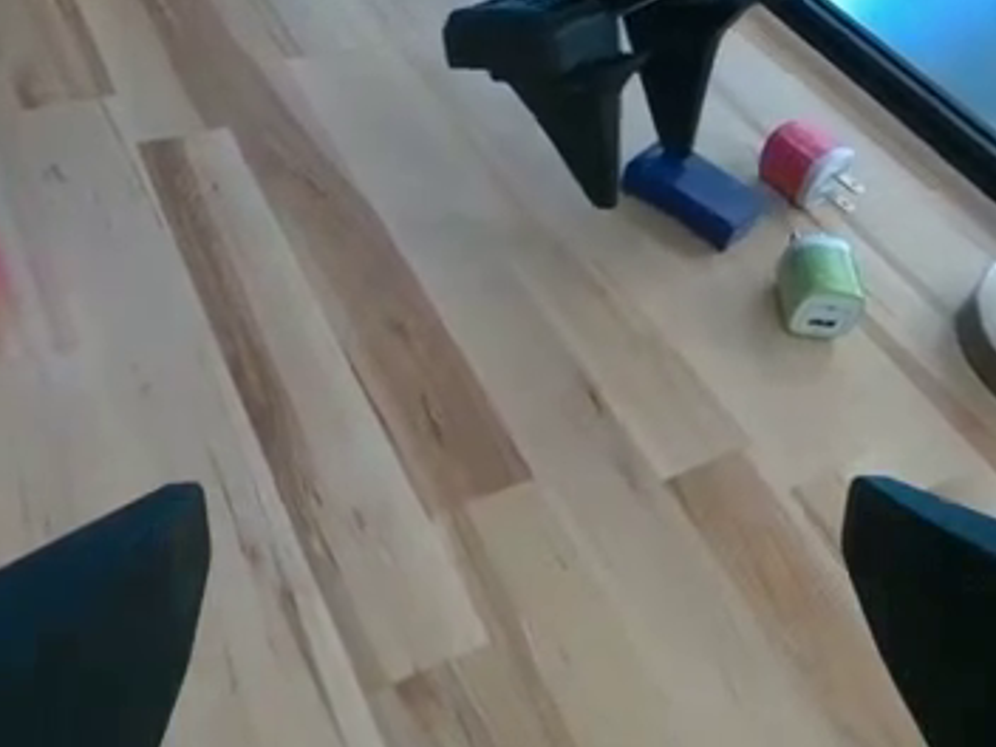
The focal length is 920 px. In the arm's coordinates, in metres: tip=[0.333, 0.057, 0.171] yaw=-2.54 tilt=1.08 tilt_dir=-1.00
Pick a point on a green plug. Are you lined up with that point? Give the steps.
Green plug: at (821, 287)
Going straight down, the gripper lands: below the image
Gap right in the image ~ 0.151 m
Gap up in the image ~ 0.218 m
Image right, in the arm's axes = (cos(yaw), sin(yaw)) = (cos(-2.54), sin(-2.54)) = (-0.824, -0.566)
Image up, in the arm's axes = (-sin(yaw), cos(yaw)) = (0.566, -0.824)
Move = gap right * image right + gap up * image up = 0.151 * (-0.824, -0.566) + 0.218 * (0.566, -0.824) = (-0.001, -0.265) m
Goal = tip + move = (0.333, 0.057) + (-0.001, -0.265) = (0.332, -0.208) m
Length of the move = sqrt((-0.001)**2 + (-0.265)**2) = 0.265 m
Lined up (within 0.02 m)? 0.265 >= 0.02, so no
